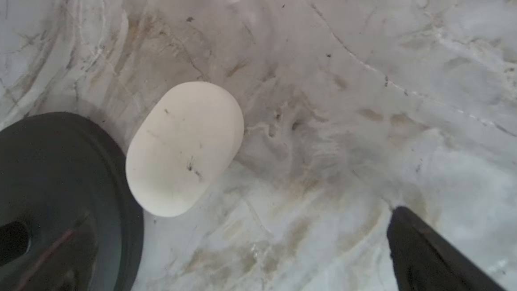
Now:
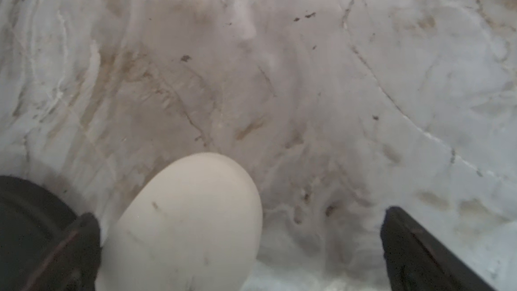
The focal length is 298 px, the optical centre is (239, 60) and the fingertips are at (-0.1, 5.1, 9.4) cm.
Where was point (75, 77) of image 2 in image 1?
[111, 38]
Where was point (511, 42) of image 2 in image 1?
out of view
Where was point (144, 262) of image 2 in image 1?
[158, 148]
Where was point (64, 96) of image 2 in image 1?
[102, 52]
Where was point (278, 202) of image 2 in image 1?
[257, 121]
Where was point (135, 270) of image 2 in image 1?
[151, 153]
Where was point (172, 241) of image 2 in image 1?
[177, 133]
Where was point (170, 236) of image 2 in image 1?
[176, 130]
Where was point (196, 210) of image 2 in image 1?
[192, 113]
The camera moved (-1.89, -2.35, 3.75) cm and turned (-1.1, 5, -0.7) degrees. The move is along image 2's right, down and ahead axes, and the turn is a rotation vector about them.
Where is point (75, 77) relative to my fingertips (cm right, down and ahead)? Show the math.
In image 1: (111, 38)
Lens distortion: small
With the camera's turn undone = (111, 38) rotated by (1.1, -5, 0.7) degrees = (79, 29)
Parallax in y = 29 - 77 = -48 px
Pixels from centre = 29 - 60 = -31 px
Depth = (focal length * move down - pixels from centre * move ahead) / parallax = (298 * (-2.35) - (-31) * 3.75) / (-48) = (-700.3 - (-116.25)) / (-48) = -584.05 / (-48) = 12.2 cm
Right of the camera = (x - centre x) * depth / focal length = (75 - 239) * 12.2 / 298 = -6.7 cm
Down from the camera = (y - centre y) * depth / focal length = (77 - 60) * 12.2 / 298 = 0.7 cm
From the fingertips = (right, down, depth) - fingertips = (-6.7, 0.7, 12.2) - (-0.1, 5.1, 9.4) = (-6.6, -4.4, 2.8) cm
Would closing now pinch that exact spot? no
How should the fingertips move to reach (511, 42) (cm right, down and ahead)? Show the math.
In image 1: out of view, so can't triangulate
Depth by eye: about 10.0 cm
Right of the camera = (x - centre x) * depth / focal length = (511 - 239) * 10.0 / 298 = 9.1 cm
Down from the camera = (y - centre y) * depth / focal length = (42 - 60) * 10.0 / 298 = -0.6 cm
From the fingertips = (right, down, depth) - fingertips = (9.1, -0.6, 10.0) - (-0.1, 5.1, 9.4) = (9.2, -5.7, 0.6) cm
Would closing now pinch that exact spot? no
